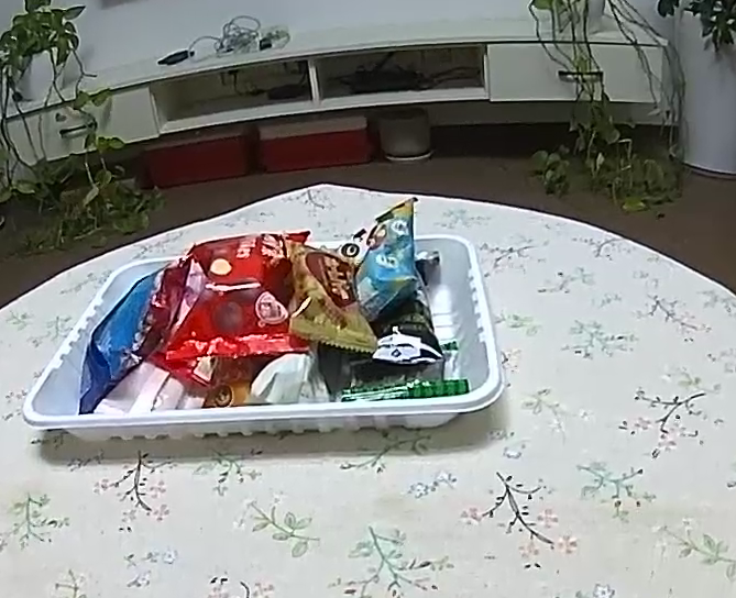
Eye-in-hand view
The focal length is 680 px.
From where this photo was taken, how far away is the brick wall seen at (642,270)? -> There isn't a brick wall in this view.
Point to a white plastic tray, then give the depth in millimeters. -> (274,421), 347 mm
Is it the case that point (586,264) is closer to the camera than point (3,491)? Yes or no? -> no
Compute the depth of point (588,159) in camera coordinates. -> 1850 mm
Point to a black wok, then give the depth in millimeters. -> This image doesn't seem to have a black wok in it.
